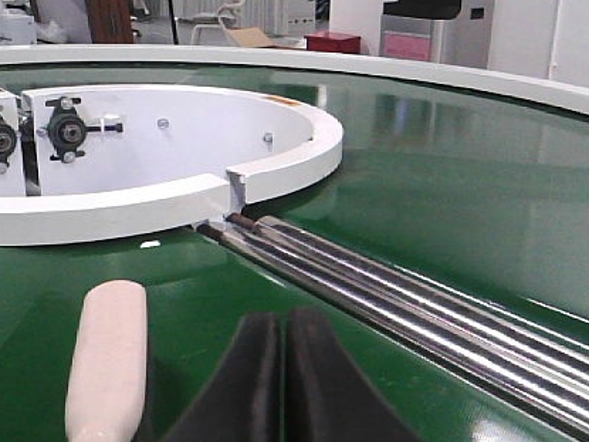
- From where this photo was taken, how far away is the surface at (43, 53)? Answer in m. Reply in plain English.
- From where the picture was taken, the surface at (43, 53) is about 1.572 metres away.
- Find the depth of the surface at (463, 71). Answer in m. Reply in plain English.
- In camera coordinates, the surface at (463, 71) has a depth of 1.416 metres.
- depth of the surface at (54, 360)
Answer in m. Reply in plain English.
- The camera depth at the surface at (54, 360) is 0.459 metres.
- Let me know the depth of the surface at (213, 155). Answer in m. Reply in plain English.
- The surface at (213, 155) has a depth from the camera of 1.131 metres.
- Tell me the distance from the viewpoint to the surface at (189, 135). Answer in m. Reply in plain English.
- The z-distance from the camera to the surface at (189, 135) is 1.141 metres.
- Length of the straight line joining the surface at (280, 343) and the surface at (284, 205)? Answer in m. Reply in plain English.
- The actual distance between the surface at (280, 343) and the surface at (284, 205) is close to 0.640 metres.
